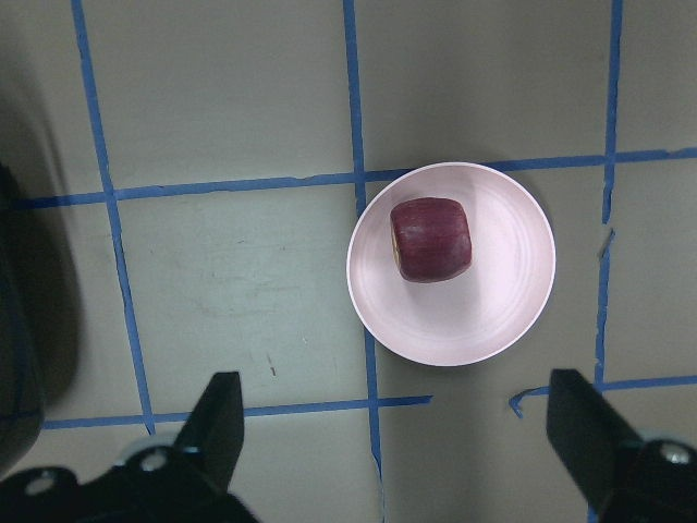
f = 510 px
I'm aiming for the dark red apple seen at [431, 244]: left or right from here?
right
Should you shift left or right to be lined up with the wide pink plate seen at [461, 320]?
right
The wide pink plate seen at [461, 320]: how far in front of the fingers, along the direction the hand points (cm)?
34.3
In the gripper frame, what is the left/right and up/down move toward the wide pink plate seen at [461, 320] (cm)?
right 8.5, down 9.5
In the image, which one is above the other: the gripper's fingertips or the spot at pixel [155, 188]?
the spot at pixel [155, 188]
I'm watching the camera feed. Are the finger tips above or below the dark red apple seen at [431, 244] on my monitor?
below
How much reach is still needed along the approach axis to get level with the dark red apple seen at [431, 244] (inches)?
10.4
